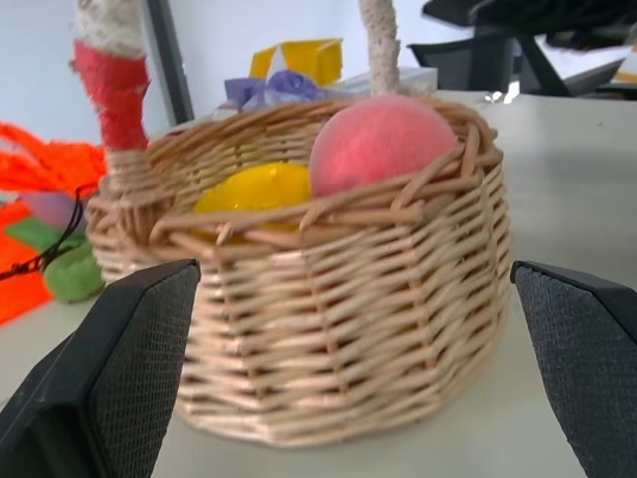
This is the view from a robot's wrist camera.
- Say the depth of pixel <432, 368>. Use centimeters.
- 18.9 centimeters
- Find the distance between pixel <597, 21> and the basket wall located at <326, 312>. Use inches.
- 7.9 inches
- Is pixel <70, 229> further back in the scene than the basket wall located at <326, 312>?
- yes
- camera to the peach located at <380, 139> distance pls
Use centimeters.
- 19.0 centimeters
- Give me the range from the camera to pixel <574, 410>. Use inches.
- 3.2 inches
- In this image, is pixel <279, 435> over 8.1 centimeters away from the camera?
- yes
